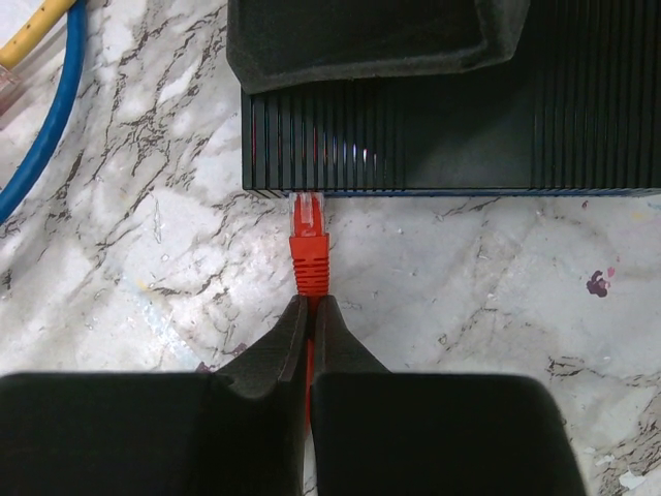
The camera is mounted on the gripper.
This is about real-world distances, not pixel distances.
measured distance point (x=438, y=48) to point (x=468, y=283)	9.6 centimeters
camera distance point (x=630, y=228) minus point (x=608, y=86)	3.0 centimeters
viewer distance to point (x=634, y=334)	15.0 centimeters
